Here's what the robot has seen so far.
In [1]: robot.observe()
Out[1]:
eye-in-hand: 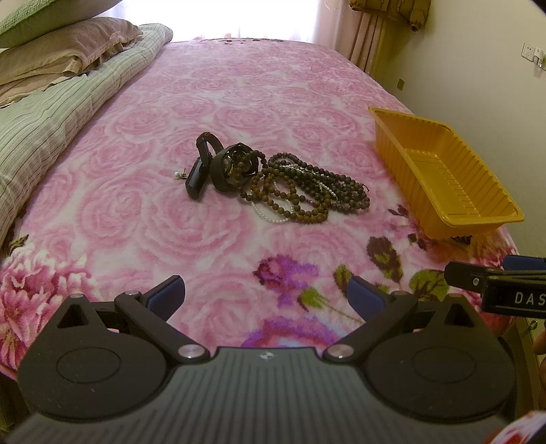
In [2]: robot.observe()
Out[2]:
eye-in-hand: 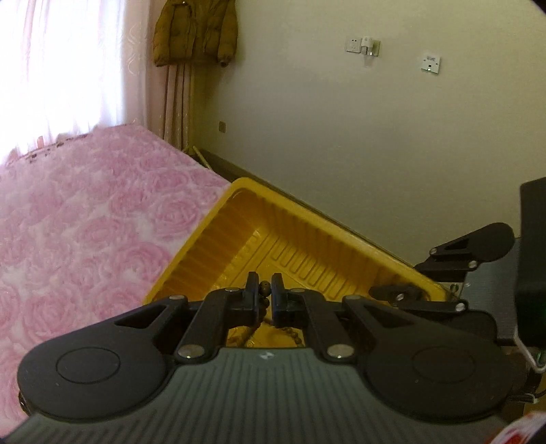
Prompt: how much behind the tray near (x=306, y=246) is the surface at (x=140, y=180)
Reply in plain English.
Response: Depth difference is 12.6 in.

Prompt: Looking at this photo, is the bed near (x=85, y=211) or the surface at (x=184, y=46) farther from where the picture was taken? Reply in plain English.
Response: The surface at (x=184, y=46).

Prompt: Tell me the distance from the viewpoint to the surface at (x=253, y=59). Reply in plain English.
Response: Somewhere near 57.7 in.

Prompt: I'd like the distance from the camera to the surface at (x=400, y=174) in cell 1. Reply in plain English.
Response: Depth: 12.8 in.

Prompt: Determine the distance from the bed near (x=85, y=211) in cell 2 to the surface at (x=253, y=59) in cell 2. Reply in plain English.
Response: Roughly 57.6 in.

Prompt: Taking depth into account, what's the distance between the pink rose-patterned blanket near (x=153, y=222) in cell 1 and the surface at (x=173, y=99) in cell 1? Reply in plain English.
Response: Just about 14.6 in.

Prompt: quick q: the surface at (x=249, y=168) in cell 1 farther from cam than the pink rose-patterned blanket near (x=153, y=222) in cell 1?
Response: yep

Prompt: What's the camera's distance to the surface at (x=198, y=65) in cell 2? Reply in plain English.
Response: Approximately 63.6 in.

